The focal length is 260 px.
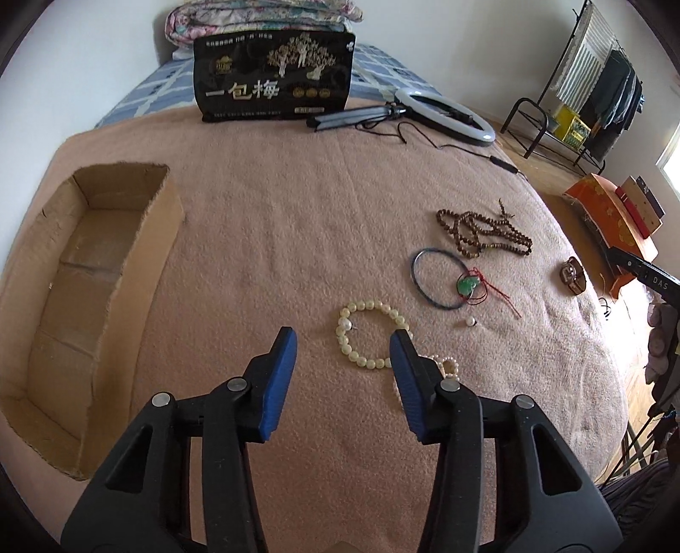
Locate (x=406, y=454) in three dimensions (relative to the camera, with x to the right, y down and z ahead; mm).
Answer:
(49, 139, 156)

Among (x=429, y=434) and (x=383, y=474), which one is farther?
(x=383, y=474)

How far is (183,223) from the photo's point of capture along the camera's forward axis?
22.8 cm

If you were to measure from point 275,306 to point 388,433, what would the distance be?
13.3 centimetres

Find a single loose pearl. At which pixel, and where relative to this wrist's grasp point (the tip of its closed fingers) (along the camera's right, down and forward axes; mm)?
(470,322), offset (121, 16, 91)

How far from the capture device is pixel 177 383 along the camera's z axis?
0.504 ft

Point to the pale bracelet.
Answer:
[361,336]

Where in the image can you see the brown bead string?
(485, 232)

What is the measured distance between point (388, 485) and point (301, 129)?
0.434m

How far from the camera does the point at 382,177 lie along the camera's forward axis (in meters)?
0.320

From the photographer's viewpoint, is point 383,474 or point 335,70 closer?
point 383,474

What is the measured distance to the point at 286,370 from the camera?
94 mm

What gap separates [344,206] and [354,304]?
0.115m

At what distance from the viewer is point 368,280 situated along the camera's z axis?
0.231m

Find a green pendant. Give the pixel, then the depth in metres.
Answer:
[468, 285], 0.243 metres

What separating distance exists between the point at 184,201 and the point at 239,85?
7.99 inches

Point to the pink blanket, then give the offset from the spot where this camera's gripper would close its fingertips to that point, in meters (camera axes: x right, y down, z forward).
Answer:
[276,221], offset (-0.062, -0.080, 0.117)

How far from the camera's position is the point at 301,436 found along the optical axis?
15.3cm

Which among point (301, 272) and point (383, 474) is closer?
point (383, 474)

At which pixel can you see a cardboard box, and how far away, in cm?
(140, 255), 15.0 cm

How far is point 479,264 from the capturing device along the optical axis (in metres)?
0.269

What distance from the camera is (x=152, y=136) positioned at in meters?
0.300

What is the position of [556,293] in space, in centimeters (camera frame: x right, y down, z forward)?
(30.4, 3.5, 27.7)
